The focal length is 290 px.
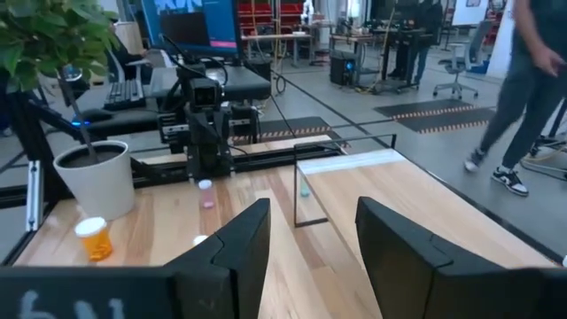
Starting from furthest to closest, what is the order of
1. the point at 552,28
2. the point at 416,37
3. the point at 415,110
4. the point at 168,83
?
the point at 416,37, the point at 415,110, the point at 552,28, the point at 168,83

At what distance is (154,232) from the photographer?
576mm

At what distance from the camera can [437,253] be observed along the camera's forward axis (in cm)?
6.4

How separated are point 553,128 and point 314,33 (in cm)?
405.7

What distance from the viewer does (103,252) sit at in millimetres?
509

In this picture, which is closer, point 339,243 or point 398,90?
point 339,243

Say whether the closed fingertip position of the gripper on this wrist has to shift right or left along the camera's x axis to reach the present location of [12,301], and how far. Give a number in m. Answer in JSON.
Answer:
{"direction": "left", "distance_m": 0.045}

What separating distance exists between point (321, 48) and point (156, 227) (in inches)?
228.17

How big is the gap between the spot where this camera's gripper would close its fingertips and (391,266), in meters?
0.037

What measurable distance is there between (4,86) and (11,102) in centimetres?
3.5

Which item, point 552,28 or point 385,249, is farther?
point 552,28

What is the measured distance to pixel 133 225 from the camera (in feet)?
1.951

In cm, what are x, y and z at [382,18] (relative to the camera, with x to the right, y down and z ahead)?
(155.8, -234.6, 468.0)

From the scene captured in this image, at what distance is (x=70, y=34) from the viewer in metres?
0.452

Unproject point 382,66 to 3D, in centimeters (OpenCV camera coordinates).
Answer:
(164.8, -163.7, 496.6)

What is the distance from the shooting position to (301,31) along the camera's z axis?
5.455 m

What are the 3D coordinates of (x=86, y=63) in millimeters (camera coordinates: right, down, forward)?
(-372, -182, 528)

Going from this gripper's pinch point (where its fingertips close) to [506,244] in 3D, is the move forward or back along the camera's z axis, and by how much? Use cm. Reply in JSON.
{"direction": "forward", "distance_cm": 21.8}

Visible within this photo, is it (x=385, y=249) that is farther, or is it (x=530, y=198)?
(x=530, y=198)

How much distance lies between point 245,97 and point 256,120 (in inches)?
22.25

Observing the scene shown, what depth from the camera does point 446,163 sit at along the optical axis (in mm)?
2656

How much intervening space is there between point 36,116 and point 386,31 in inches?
196.68

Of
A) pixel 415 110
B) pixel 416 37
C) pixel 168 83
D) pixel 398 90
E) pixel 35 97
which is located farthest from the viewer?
pixel 398 90

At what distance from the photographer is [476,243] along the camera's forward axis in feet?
1.084

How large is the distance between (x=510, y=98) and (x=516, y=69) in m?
0.210

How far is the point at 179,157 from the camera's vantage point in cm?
87.0

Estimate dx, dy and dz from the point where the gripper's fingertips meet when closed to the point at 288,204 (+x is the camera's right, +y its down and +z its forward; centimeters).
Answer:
(-0.8, 7.9, 54.8)
